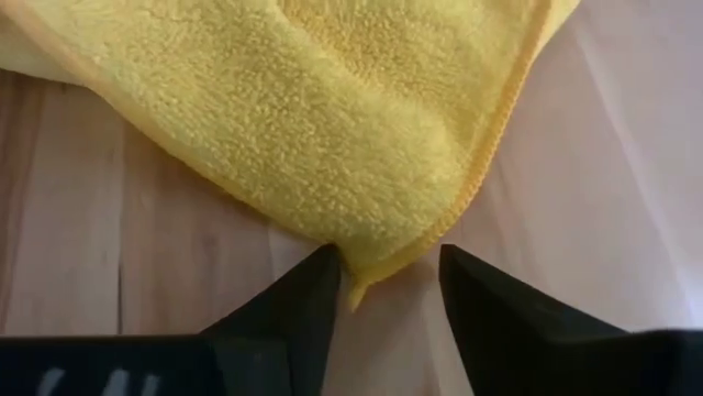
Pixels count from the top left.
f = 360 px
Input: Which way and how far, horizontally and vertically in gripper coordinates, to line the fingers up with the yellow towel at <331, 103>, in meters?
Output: 0.019 m to the left / 0.045 m up
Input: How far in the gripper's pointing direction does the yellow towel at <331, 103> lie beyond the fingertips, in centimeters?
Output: about 1.9 cm
